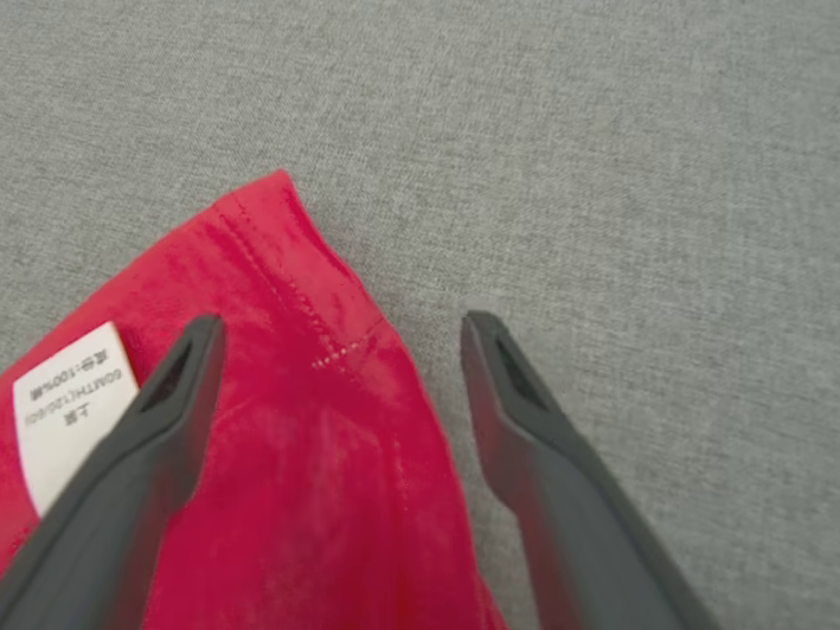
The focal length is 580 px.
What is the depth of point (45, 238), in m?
0.162
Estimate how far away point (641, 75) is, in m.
0.152
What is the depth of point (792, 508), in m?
0.104
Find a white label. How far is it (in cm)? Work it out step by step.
Position in the image: (68, 403)
Opposite edges: (20, 459), (119, 335)
Size in pixels = √((119 - 20)² + (459 - 335)²) = 159 px
Real size ≈ 3.2 cm
Distance from the camera = focal length · real size / size in pixels = 580 · 3.2 / 159 = 11.7 cm
